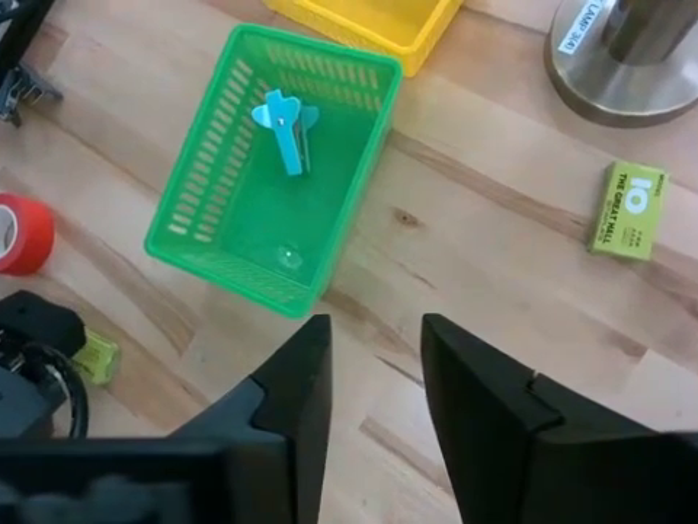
> Check whether the point at (82, 153) lies at a greater depth than the point at (528, 85).
(A) No
(B) Yes
B
> Give me the range from the camera to the green basket seen at (207, 205).
(A) 12.4 inches
(B) 23.3 inches
A
> what depth is the point at (351, 451) at
(A) 11.7 inches
(B) 7.2 inches
A
> Give me the range from the camera to the point at (333, 147).
(A) 42.6 inches
(B) 12.8 inches
(C) 7.0 inches
(D) 23.3 inches
B
> Which is the far one, the point at (354, 303) or the point at (95, 283)?
(A) the point at (95, 283)
(B) the point at (354, 303)
A
> Say how far the point at (528, 85) is from the green basket seen at (207, 205).
(A) 12.2 inches
(B) 24.0 inches
(C) 8.7 inches
(D) 17.1 inches
C
> What's the camera depth reading for the point at (306, 165)?
(A) 7.7 inches
(B) 2.8 inches
(C) 4.6 inches
(D) 12.8 inches
D
